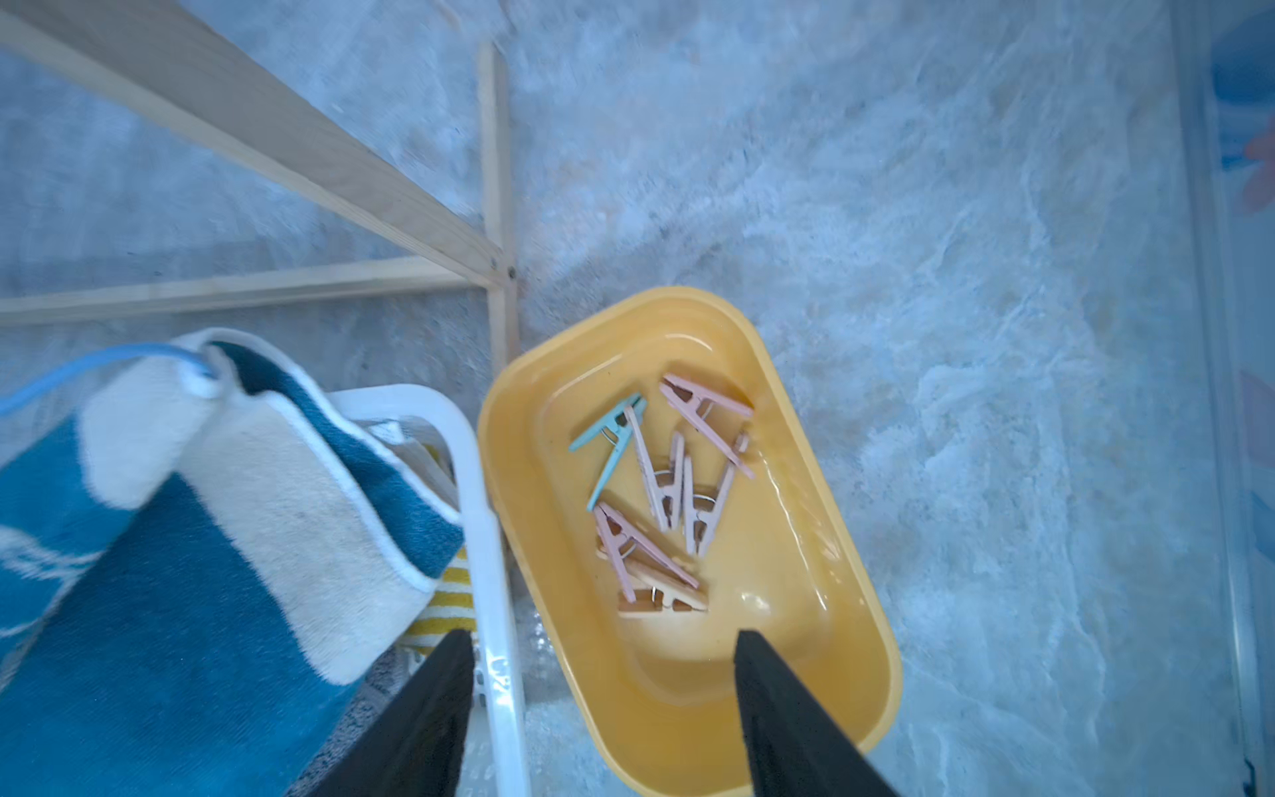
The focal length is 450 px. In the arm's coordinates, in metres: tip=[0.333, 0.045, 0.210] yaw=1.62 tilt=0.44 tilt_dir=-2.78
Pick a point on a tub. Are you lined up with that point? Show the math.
Tub: pixel (525, 483)
Spot straight below the gripper: (657, 470)
Error right in the image ≈ -0.080 m
Error up in the image ≈ -0.006 m
Image right, in the arm's axes = (cos(yaw), sin(yaw)) = (cos(1.62), sin(1.62)) = (-0.049, 0.999)
Image up, in the arm's axes = (-sin(yaw), cos(yaw)) = (-0.999, -0.049)
Move = error right × image right + error up × image up = -0.080 × (-0.049, 0.999) + (-0.006) × (-0.999, -0.049) = (0.010, -0.080) m
Goal = tip + move = (0.333, 0.045) + (0.010, -0.080) = (0.343, -0.035) m
Length of the move = √(0.010² + (-0.080)²) = 0.081 m
Lined up (within 0.02 m)? 0.081 ≥ 0.02, so no
